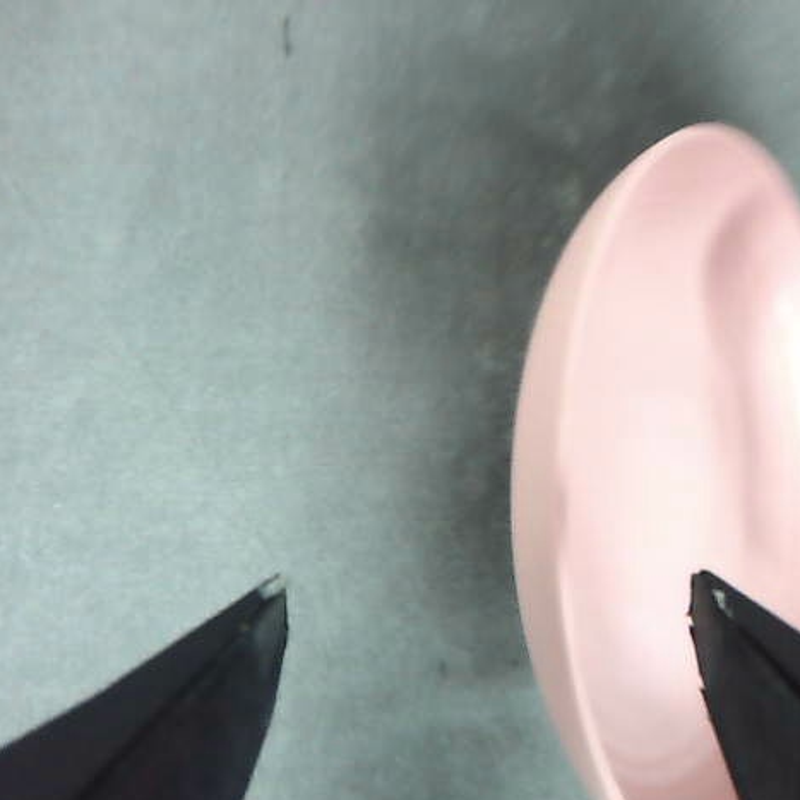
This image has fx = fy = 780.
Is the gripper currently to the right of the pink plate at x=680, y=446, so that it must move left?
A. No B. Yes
A. No
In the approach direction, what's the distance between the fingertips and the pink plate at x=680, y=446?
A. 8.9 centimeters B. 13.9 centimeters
B. 13.9 centimeters
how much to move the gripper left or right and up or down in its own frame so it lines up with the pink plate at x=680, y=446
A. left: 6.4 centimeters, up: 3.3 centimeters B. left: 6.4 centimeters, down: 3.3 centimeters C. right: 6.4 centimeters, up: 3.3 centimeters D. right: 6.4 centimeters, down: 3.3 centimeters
D. right: 6.4 centimeters, down: 3.3 centimeters
